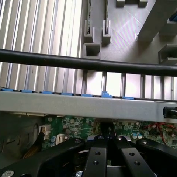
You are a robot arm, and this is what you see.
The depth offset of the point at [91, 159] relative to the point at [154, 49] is -8.2 in.
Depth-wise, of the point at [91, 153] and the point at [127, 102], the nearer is the point at [91, 153].
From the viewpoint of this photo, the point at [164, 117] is 4.5 in away.
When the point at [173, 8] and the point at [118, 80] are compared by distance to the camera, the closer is the point at [173, 8].
